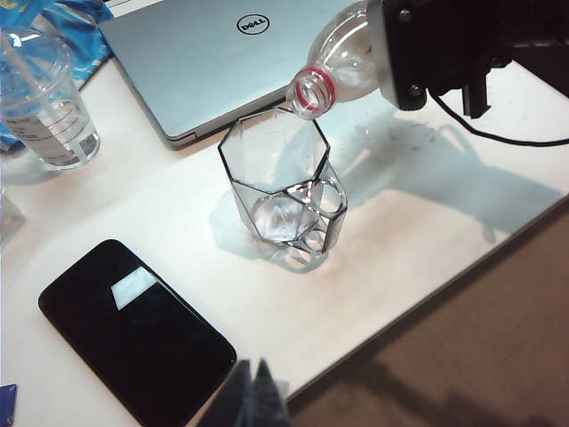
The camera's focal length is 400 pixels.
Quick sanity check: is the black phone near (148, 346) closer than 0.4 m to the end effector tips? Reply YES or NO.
YES
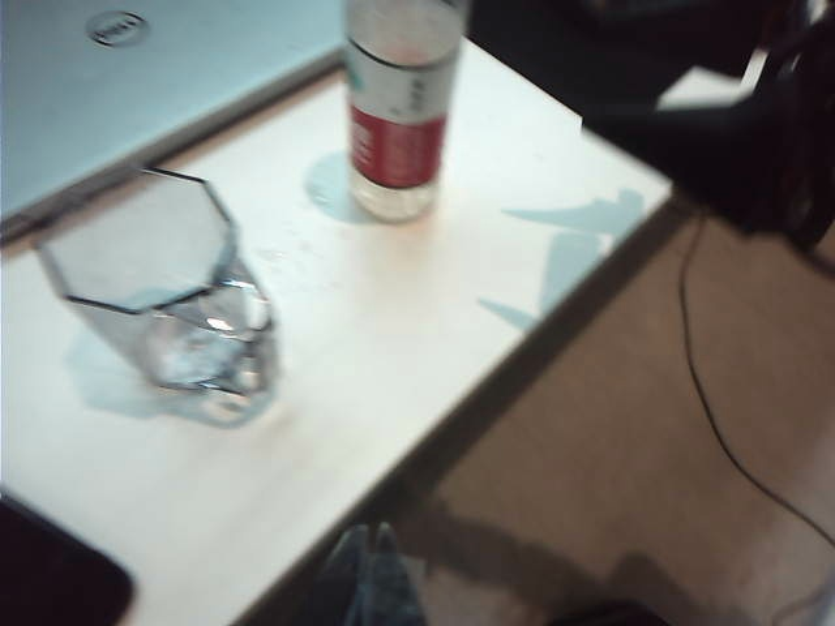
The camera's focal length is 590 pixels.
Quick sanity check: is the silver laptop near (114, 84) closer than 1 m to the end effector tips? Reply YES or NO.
YES
